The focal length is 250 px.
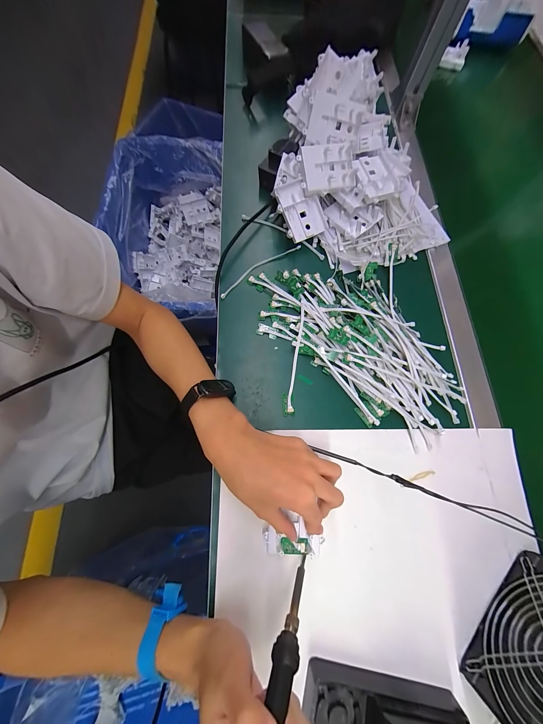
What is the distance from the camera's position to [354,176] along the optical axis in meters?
0.36

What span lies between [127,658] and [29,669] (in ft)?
0.35

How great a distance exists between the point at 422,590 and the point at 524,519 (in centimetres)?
14.7

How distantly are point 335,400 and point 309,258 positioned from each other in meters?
0.23

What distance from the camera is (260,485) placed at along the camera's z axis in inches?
9.11

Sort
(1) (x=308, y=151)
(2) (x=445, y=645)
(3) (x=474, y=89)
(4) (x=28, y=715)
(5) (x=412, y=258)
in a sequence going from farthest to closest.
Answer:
1. (3) (x=474, y=89)
2. (4) (x=28, y=715)
3. (5) (x=412, y=258)
4. (1) (x=308, y=151)
5. (2) (x=445, y=645)

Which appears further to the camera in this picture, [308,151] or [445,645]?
[308,151]

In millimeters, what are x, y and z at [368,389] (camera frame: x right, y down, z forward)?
(129, 36, 330)

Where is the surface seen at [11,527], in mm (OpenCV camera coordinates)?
(-534, 340, 507)

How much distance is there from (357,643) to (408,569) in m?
0.10

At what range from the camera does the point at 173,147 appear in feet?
2.17

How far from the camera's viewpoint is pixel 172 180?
72.3 cm

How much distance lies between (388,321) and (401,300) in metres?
0.13

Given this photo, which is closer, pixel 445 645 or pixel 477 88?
pixel 445 645

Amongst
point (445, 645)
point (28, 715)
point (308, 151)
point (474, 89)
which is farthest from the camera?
point (474, 89)

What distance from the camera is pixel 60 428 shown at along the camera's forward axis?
357 millimetres

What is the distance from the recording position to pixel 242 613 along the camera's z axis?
0.855ft

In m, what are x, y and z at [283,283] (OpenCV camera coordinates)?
(0.019, -0.123, 0.384)

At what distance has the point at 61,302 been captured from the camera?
247 mm

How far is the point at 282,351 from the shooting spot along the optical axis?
0.36 m

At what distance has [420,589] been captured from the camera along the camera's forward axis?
11.60 inches

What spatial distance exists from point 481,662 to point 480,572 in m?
0.08

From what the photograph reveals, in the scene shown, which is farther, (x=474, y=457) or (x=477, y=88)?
(x=477, y=88)
